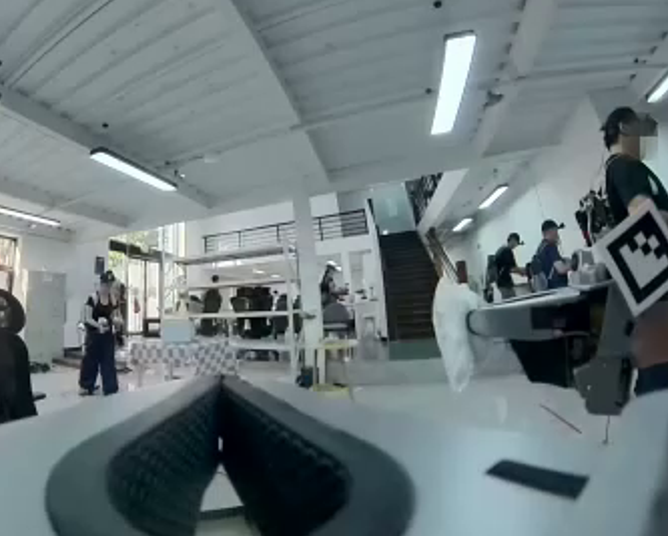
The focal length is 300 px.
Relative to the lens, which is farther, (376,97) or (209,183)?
(209,183)

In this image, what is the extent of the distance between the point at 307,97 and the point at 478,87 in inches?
67.59

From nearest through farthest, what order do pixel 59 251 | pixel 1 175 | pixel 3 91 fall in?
pixel 3 91, pixel 1 175, pixel 59 251

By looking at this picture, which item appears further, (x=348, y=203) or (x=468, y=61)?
(x=348, y=203)

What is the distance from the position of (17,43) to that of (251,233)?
404.9cm

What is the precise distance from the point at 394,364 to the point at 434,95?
9.998 feet

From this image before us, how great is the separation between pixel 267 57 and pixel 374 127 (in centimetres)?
171.1

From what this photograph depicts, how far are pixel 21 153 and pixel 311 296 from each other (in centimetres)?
398.7

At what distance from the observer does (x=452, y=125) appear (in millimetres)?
2598

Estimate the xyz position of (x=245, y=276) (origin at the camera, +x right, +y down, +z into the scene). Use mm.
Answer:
(-1192, 127, 4088)

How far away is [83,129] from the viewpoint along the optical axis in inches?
76.80

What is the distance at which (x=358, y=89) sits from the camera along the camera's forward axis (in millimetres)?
2526

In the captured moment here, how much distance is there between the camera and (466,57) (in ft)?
5.720

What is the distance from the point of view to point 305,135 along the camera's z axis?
281.5 cm

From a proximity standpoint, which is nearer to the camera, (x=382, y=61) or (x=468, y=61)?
(x=468, y=61)

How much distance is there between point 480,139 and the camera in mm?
3733

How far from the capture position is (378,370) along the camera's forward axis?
402.5 centimetres

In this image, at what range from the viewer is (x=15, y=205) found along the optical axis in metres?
2.603

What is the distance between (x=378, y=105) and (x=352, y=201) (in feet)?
8.415

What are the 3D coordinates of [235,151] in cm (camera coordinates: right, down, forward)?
(-103.6, -130.5, 309.5)

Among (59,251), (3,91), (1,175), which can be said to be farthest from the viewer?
(59,251)

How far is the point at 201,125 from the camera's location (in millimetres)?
2509

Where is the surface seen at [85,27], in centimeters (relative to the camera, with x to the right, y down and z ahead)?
(-141.8, -153.3, 108.3)
